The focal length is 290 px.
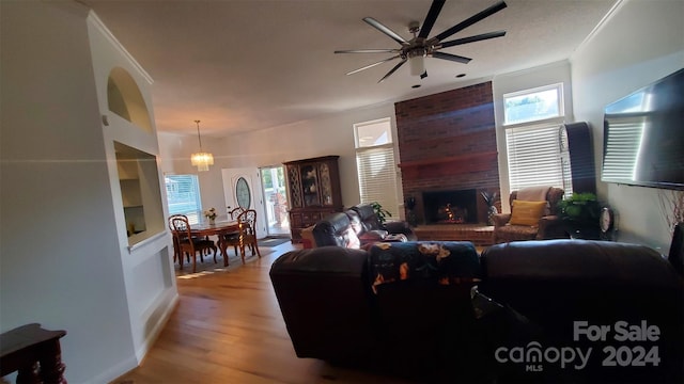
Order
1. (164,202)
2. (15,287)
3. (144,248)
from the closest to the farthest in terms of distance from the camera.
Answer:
(15,287) < (144,248) < (164,202)

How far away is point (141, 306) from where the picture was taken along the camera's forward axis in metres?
2.73

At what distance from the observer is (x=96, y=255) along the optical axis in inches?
82.0

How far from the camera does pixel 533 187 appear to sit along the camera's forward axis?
14.3ft

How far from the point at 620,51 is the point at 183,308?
533 centimetres

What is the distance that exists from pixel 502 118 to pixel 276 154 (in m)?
4.84

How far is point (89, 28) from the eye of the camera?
212 cm

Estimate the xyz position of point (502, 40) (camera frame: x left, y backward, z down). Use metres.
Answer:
(-1.83, -3.25, -1.73)

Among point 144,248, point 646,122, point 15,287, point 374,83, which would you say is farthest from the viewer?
point 374,83

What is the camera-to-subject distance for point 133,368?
2.24 meters

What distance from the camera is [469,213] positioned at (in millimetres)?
5145

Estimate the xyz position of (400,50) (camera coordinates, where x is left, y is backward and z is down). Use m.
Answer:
(-0.52, -2.54, -1.26)

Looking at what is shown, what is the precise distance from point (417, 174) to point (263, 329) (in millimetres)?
3790

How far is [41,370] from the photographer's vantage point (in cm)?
151

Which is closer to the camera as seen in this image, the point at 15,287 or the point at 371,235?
the point at 15,287

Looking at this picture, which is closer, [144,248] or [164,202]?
[144,248]

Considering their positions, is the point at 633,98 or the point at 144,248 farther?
the point at 144,248

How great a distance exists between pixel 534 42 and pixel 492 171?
6.64ft

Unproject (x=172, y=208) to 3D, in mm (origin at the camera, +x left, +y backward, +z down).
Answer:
(3766, -6352, 368)

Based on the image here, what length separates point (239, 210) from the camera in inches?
280

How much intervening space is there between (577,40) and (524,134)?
1.49 meters

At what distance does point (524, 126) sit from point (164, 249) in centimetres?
548

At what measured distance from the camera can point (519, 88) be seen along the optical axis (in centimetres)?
457
